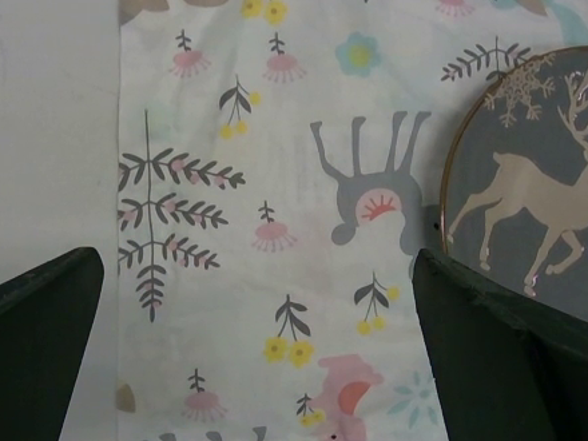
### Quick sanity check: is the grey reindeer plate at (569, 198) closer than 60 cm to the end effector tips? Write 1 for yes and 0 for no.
1

